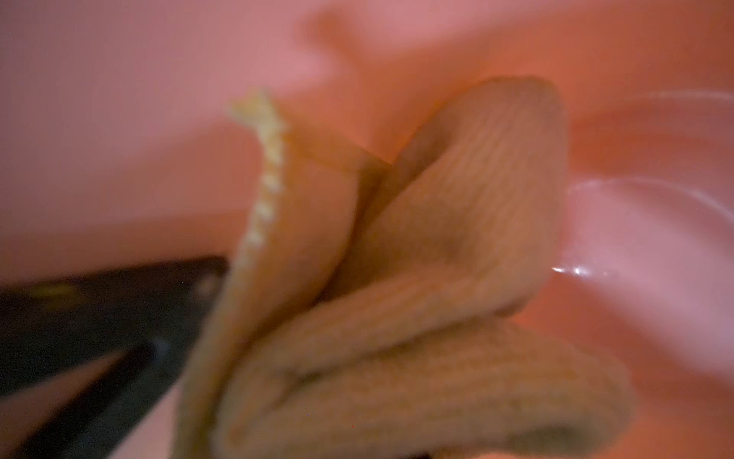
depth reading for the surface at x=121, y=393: 6.4 cm.
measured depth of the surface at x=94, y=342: 5.7 cm.
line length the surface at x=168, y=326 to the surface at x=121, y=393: 2.2 cm.
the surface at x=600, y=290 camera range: 11.4 cm.
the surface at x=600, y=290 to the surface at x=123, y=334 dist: 16.9 cm.
